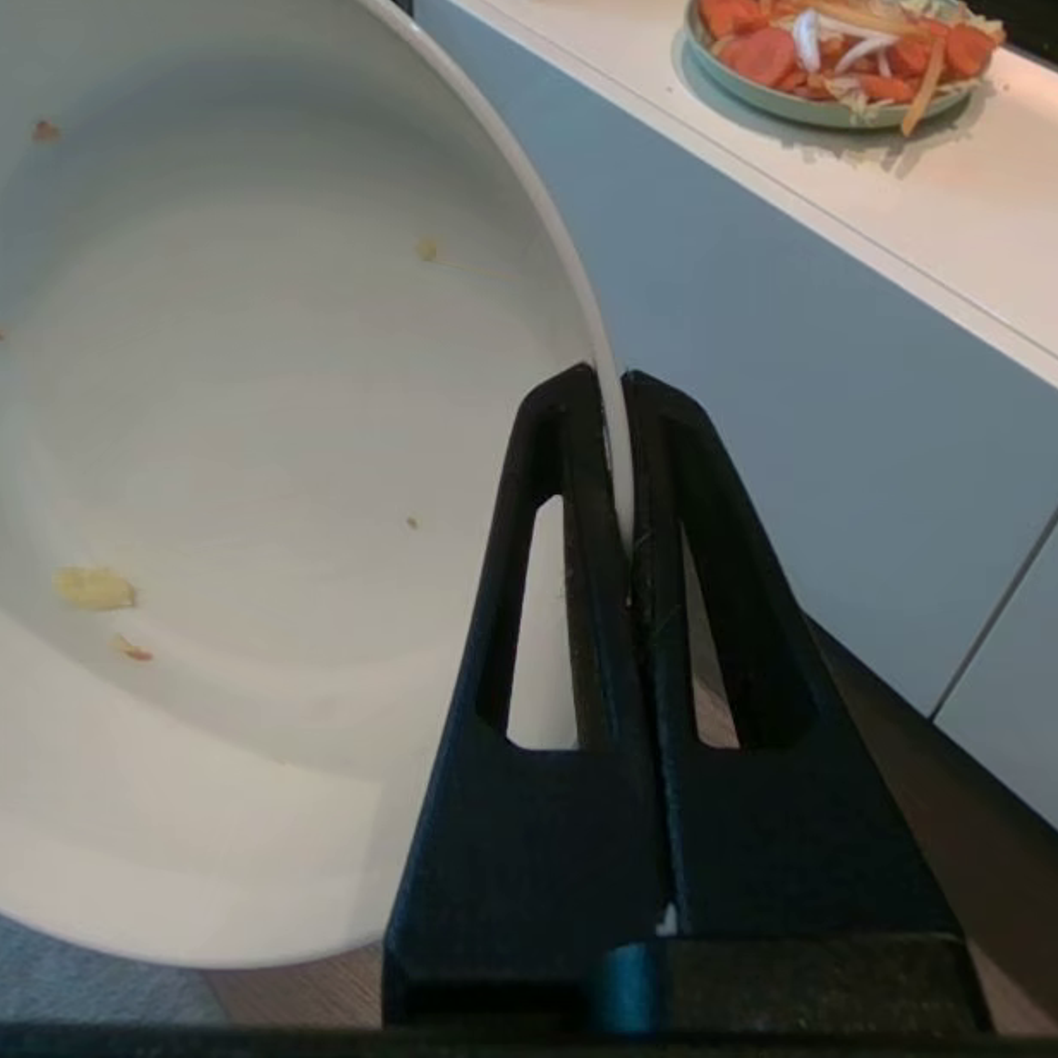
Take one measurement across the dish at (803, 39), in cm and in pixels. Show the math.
Physical span ~ 18.9 cm
Opposite edges: (688, 23), (989, 66)
Span in pixels = sqrt((989 - 688)**2 + (66 - 23)**2) = 304 px
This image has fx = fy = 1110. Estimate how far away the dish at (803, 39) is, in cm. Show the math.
Distance from the camera = focal length * physical span / span in pixels = 1110 * 18.9 / 304 = 69.0 cm
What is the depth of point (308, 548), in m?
0.183
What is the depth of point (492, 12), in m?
0.776
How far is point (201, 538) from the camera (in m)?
0.184
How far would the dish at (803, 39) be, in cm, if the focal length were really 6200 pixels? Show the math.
Distance from the camera = focal length * physical span / span in pixels = 6200 * 18.9 / 304 = 385.5 cm
